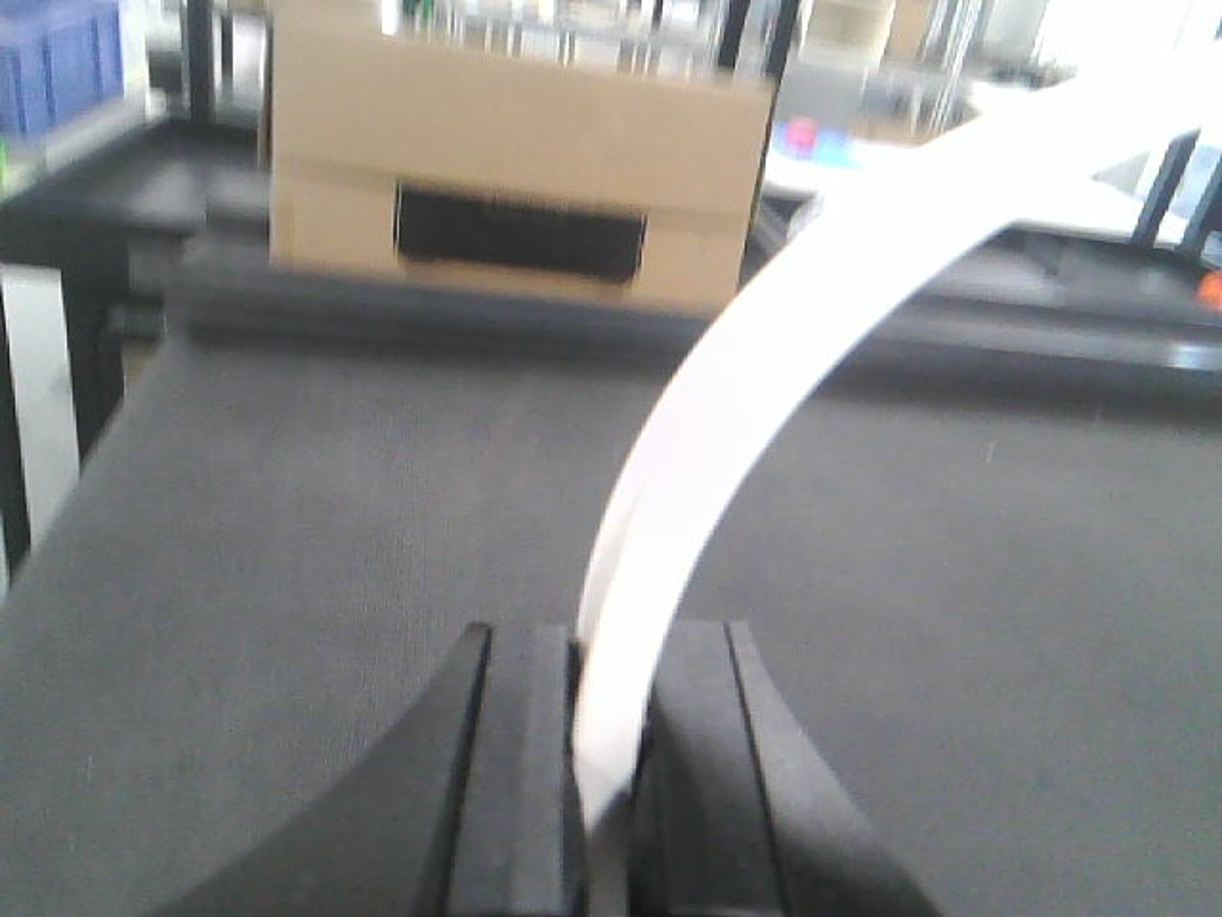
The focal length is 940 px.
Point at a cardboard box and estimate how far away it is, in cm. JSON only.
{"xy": [413, 142], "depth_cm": 83.9}
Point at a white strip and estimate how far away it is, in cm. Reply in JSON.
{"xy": [881, 239], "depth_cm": 9.4}
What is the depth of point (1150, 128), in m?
0.093
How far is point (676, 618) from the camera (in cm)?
64.0
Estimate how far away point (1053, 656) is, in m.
0.669
